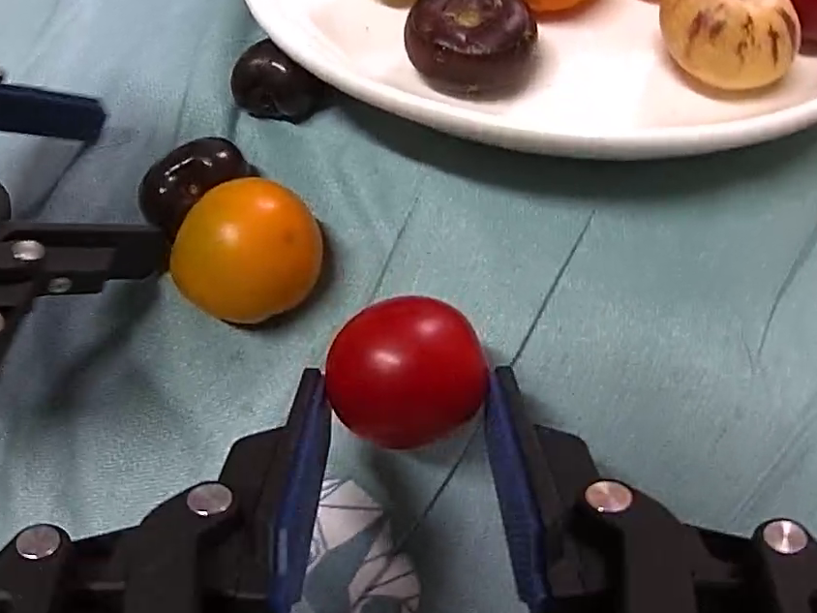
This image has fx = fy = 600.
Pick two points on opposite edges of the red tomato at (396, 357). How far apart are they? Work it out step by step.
Real size ~ 3.0 cm
Edges: (368, 306), (442, 439)
Apparent size = sqrt((442 - 368)**2 + (439 - 306)**2) = 152 px
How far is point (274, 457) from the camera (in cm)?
8.6
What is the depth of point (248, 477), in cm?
8.2
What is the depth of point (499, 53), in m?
0.16
